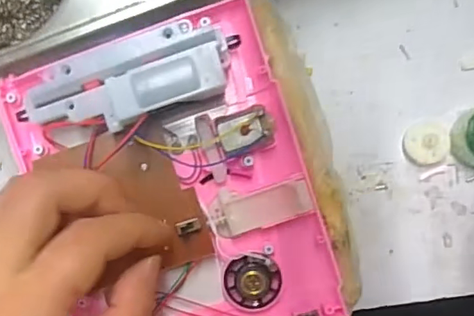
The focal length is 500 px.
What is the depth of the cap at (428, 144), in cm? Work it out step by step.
Endpoints: (401, 144), (450, 144)
True size ≈ 2.6 cm
Size in pixels = 450 − 401 = 49 px
Depth = focal length × true size / size in pixels = 500 × 2.6 / 49 = 26.5 cm
